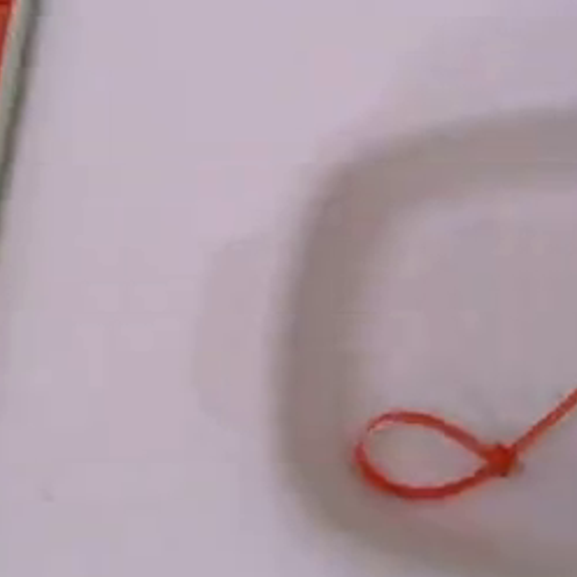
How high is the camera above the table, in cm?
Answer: The camera is 28.8 cm above the table.
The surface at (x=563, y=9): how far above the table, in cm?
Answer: Measured up from the table, the surface at (x=563, y=9) is at 0.0 cm.
